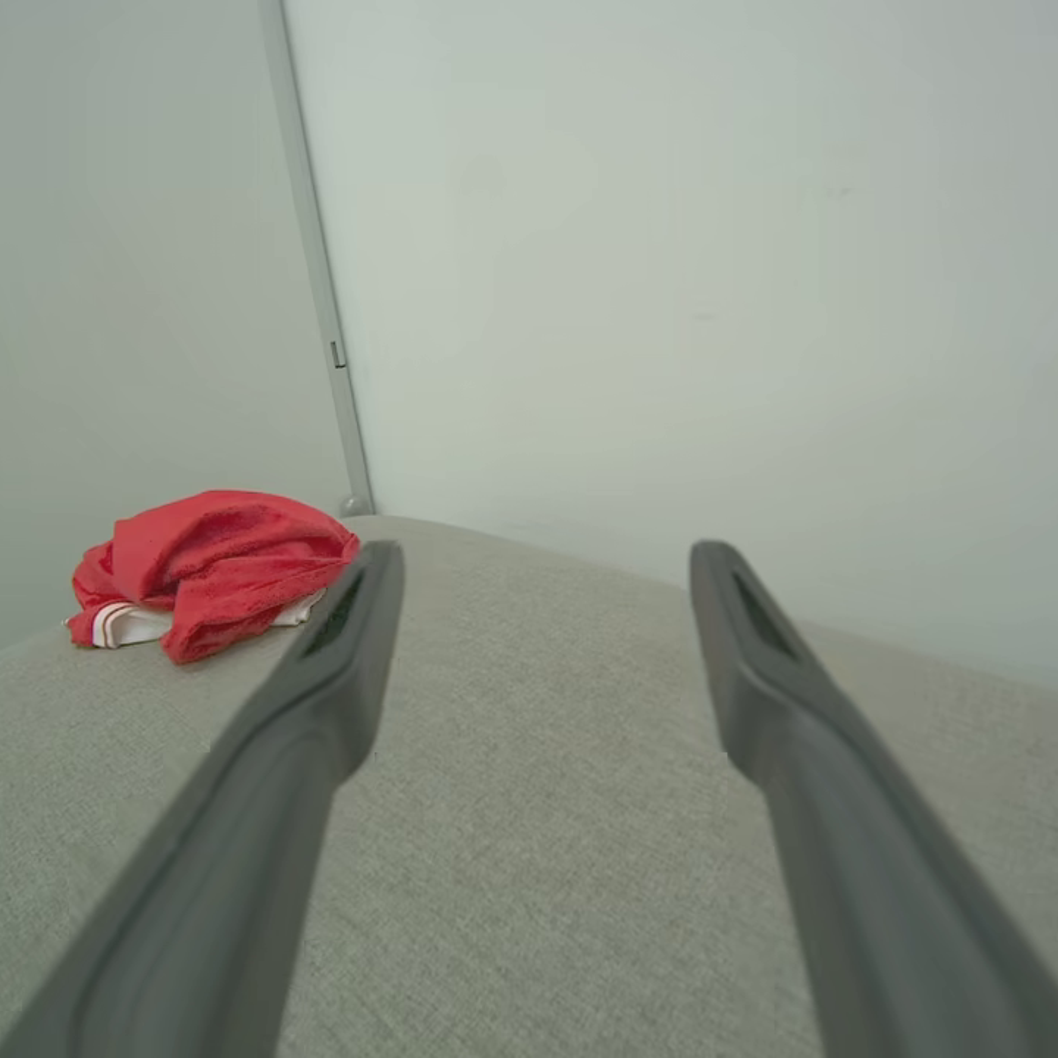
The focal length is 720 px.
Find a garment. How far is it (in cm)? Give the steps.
Location: (209, 570)
Edge pixels: (66, 623), (342, 525)
Span in pixels = √((342 − 66)² + (623 − 525)²) = 293 px
Actual span ≈ 19.4 cm
Distance = focal length × actual span / span in pixels = 720 × 19.4 / 293 = 47.7 cm
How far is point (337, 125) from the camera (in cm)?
84.8
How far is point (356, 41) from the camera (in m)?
0.784
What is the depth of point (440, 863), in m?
0.280
